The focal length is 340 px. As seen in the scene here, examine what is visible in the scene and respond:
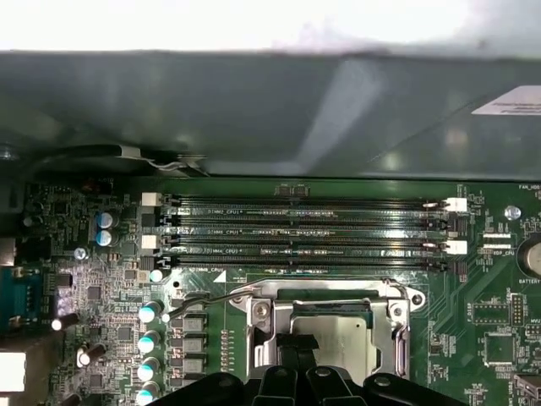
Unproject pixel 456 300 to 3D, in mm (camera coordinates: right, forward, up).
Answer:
(99, 176, -49)

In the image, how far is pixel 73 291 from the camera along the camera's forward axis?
17.3 cm

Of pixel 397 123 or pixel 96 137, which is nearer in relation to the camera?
pixel 397 123

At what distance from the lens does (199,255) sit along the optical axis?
174 mm

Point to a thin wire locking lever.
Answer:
(204, 299)

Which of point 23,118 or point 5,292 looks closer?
point 23,118

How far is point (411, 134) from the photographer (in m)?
0.094

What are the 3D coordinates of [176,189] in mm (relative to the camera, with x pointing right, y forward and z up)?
(-50, 176, 10)

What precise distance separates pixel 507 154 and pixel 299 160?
74mm

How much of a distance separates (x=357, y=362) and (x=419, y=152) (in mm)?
109

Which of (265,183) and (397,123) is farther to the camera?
(265,183)

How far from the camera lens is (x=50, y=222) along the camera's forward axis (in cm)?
17.5

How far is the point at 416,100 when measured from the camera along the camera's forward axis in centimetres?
7.0

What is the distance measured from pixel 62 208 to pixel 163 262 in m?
0.065

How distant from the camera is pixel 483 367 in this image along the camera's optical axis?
0.574 ft

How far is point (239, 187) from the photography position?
0.577ft

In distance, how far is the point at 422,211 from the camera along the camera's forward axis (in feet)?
0.571

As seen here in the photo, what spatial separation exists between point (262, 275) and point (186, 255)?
0.134ft
